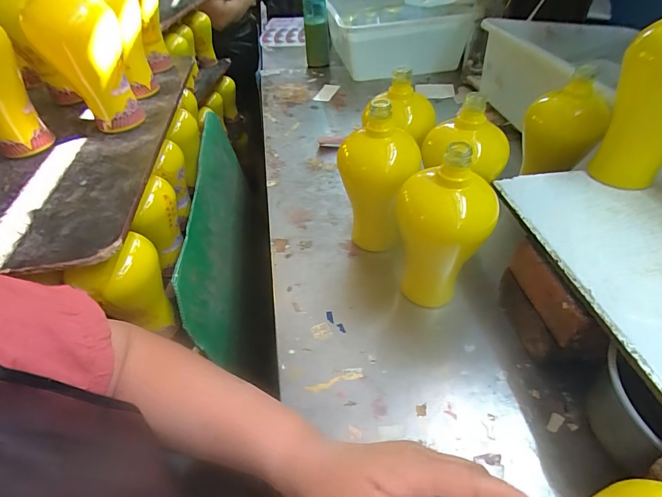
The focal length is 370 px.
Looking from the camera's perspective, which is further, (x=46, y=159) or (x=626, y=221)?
(x=46, y=159)

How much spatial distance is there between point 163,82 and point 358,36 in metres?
0.43

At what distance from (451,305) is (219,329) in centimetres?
37.1

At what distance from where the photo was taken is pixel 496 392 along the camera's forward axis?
396mm

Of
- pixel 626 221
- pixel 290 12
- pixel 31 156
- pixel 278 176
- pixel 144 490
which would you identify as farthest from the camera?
pixel 290 12

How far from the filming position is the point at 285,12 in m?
1.07

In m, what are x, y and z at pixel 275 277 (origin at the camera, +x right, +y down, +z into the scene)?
(-0.080, 0.042, 0.522)

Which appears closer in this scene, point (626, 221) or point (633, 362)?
point (633, 362)

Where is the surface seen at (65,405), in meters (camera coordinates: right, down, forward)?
(-0.168, 0.099, 0.232)

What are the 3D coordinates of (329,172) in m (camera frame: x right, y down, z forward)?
(-0.002, -0.146, 0.706)

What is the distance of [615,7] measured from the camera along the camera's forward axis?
3.376ft

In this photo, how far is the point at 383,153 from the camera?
43.5 cm

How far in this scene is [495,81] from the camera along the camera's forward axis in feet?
2.60

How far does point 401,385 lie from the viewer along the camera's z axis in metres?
0.40

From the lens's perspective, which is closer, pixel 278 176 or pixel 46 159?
pixel 46 159

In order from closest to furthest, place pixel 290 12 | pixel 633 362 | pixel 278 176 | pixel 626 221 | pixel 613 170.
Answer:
pixel 633 362, pixel 626 221, pixel 613 170, pixel 278 176, pixel 290 12

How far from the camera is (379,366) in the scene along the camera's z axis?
0.42 meters

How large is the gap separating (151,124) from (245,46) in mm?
792

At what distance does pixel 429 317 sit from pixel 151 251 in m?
0.37

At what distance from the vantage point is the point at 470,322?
0.46 metres

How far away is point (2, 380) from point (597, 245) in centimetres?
48.8

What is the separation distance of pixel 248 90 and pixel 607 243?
1193 millimetres

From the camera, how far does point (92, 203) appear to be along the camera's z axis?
1.382ft
